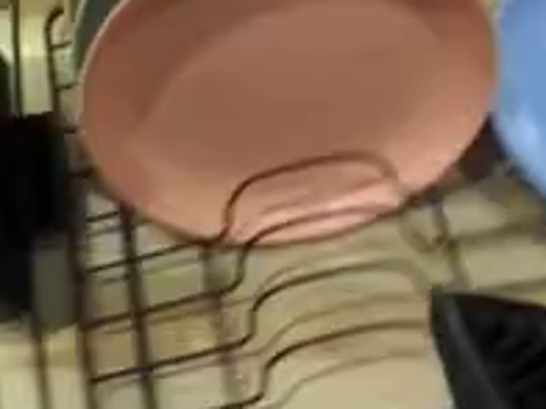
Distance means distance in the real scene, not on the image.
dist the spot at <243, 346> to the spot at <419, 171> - 0.115 m
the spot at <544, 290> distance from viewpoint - 0.470 m
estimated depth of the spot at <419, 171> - 0.474 m
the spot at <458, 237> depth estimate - 0.488 m
